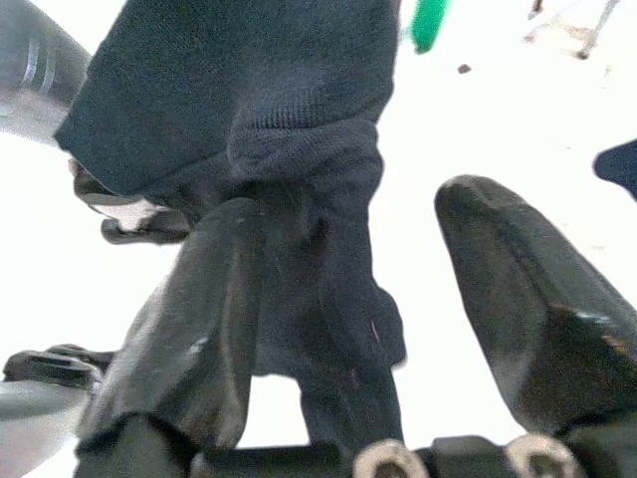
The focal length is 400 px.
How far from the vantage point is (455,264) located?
92mm

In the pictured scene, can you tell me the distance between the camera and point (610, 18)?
0.954 metres

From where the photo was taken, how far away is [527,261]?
0.064 meters

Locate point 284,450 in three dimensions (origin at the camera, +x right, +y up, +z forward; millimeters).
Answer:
(-5, -32, 59)

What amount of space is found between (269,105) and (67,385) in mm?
369

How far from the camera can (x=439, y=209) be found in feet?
0.319

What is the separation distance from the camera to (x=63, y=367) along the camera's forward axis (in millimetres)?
364

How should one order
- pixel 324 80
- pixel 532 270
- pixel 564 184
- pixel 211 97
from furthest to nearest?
1. pixel 564 184
2. pixel 211 97
3. pixel 324 80
4. pixel 532 270

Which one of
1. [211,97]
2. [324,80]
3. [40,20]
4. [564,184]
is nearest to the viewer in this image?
[324,80]

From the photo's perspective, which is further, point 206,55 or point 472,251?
point 206,55

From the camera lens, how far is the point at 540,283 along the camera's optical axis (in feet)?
0.199

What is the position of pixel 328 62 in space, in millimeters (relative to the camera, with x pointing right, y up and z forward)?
(3, 41, 95)

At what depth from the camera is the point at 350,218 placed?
10.2 centimetres

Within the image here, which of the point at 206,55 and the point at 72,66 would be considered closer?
the point at 206,55

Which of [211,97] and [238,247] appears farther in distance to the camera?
[211,97]

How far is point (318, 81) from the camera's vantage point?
9.5 cm

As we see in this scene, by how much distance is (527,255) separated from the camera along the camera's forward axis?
0.065 metres

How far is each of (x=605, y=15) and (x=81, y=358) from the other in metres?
1.249

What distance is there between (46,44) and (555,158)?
40.96 inches

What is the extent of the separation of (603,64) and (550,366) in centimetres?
133.6

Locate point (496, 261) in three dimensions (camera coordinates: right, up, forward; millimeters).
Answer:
(32, -5, 71)

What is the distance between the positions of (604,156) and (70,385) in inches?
41.56

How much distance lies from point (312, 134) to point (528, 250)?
0.052 m
